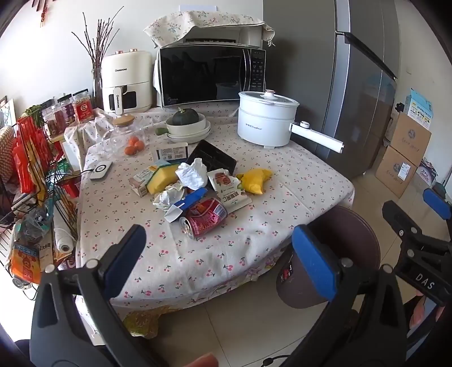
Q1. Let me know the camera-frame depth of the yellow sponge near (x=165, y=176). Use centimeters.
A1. 34.7 cm

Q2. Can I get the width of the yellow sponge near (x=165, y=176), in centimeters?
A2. 4.0 cm

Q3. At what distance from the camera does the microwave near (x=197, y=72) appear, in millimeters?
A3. 583 mm

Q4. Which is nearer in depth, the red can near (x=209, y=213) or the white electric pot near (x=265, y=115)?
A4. the red can

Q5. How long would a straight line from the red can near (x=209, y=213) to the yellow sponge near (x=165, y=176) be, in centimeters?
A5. 11.7 cm

